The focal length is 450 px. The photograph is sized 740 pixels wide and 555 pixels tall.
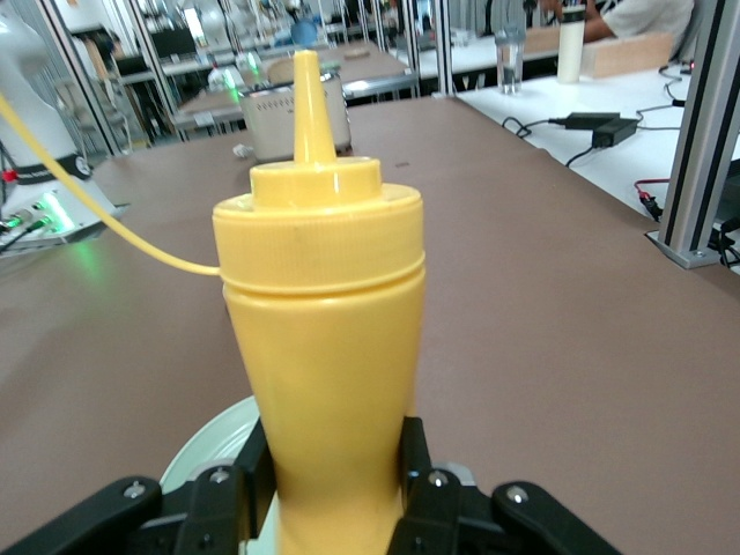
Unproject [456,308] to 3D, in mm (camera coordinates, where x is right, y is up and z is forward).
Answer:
(96, -33, 517)

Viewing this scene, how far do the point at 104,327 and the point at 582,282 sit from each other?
614 millimetres

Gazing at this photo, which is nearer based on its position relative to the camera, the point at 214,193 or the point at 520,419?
the point at 520,419

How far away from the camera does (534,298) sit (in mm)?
509

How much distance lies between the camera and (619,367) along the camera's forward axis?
0.406 meters

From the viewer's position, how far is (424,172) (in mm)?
914

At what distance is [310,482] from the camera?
0.132 metres

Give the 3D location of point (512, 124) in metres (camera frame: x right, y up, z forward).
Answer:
(0.355, 0.393, 1.129)

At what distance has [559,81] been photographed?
146.0cm

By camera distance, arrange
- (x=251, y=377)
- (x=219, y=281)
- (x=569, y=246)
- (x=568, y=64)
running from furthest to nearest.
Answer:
(x=568, y=64)
(x=219, y=281)
(x=569, y=246)
(x=251, y=377)

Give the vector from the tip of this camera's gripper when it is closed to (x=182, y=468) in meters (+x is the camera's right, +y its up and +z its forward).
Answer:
(-0.145, -0.095, 0.200)

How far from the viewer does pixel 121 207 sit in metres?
1.032

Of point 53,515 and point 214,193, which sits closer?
point 53,515

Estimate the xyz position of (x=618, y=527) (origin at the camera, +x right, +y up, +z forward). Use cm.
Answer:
(16.1, -16.3, 29.1)

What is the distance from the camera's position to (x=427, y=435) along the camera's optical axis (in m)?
0.376

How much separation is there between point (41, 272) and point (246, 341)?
34.76 inches

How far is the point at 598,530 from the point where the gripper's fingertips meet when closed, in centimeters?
23.0

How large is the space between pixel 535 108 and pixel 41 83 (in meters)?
1.195

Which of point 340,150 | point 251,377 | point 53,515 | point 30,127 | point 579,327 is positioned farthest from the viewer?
point 340,150

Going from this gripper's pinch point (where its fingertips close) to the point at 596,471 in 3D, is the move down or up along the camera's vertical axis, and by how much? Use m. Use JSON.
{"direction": "down", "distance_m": 0.081}

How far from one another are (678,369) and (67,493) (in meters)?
0.544

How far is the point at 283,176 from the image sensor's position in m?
0.099

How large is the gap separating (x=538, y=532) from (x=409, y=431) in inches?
2.11

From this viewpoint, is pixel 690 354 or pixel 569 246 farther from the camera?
pixel 569 246

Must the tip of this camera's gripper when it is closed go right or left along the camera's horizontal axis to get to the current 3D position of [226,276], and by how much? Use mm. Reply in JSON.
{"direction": "left", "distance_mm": 23}

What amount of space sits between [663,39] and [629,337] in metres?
1.452

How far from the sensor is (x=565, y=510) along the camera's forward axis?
10.3cm
